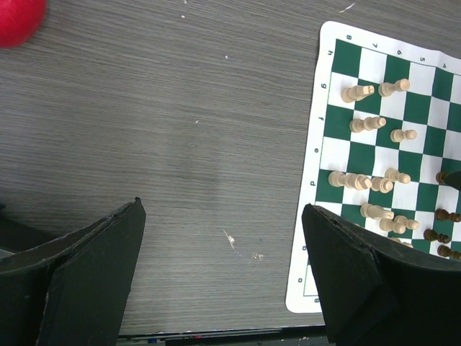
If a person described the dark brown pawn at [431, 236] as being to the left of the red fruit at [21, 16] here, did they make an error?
Yes.

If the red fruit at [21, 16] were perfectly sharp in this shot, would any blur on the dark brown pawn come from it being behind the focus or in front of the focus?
Behind the focus.

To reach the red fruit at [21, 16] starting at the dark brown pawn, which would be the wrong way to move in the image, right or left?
Right.

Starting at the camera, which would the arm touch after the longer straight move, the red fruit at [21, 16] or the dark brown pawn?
The dark brown pawn.

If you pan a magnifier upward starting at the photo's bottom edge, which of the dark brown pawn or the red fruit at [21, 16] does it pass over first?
The dark brown pawn.

